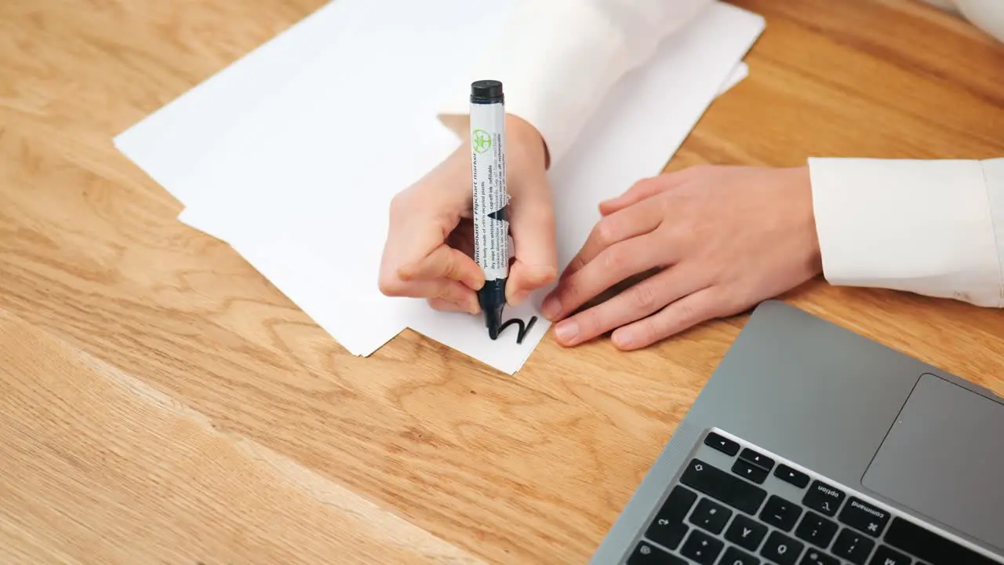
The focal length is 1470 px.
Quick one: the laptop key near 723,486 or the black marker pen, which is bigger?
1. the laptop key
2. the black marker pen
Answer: 2
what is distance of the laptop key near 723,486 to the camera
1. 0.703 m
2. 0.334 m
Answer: 1
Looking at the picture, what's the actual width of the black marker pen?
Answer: 0.016 m
